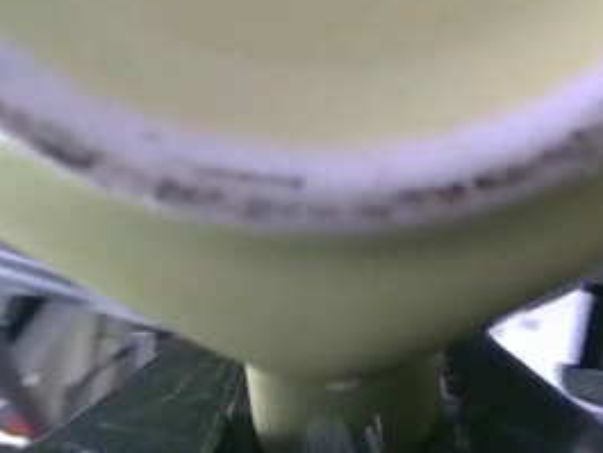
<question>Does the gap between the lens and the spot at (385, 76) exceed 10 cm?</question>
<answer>Nope.</answer>
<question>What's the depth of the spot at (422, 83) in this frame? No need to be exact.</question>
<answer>Estimated at 6 cm.</answer>
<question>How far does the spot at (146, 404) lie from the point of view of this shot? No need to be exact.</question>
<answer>It's 9 cm away.</answer>
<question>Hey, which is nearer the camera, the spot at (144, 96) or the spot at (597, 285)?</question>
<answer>The spot at (144, 96) is the nearer one.</answer>
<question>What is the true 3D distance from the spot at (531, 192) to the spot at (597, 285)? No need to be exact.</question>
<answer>Just about 40 cm.</answer>
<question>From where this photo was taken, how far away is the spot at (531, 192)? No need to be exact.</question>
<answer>Approximately 6 cm.</answer>
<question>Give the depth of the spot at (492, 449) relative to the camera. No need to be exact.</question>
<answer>The camera is 8 cm from the spot at (492, 449).</answer>
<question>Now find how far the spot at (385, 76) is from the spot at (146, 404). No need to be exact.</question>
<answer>It comes to 4 cm.</answer>
